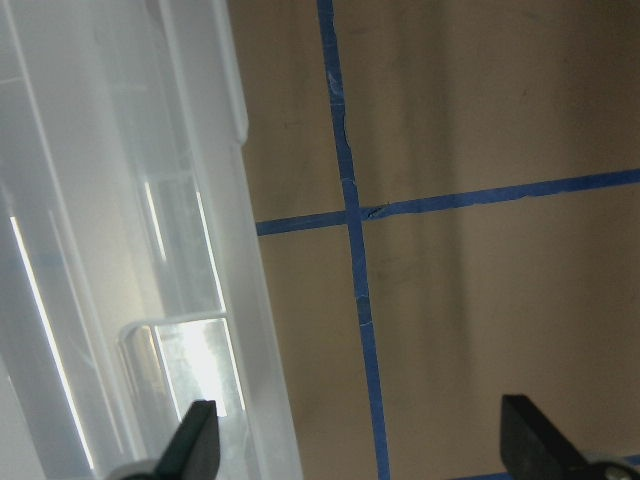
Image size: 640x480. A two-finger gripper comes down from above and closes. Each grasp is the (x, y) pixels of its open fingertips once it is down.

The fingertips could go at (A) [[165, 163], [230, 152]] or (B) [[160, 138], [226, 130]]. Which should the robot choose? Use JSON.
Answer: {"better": "B", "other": "slips"}

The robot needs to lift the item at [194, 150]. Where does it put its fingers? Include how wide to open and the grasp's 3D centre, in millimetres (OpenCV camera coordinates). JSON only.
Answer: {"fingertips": [[165, 116], [213, 110]], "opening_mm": 29, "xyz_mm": [-82, -79, 290]}

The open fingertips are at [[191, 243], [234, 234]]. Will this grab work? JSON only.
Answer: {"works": true}

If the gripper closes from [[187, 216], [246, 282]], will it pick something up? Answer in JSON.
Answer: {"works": false, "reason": "slips"}

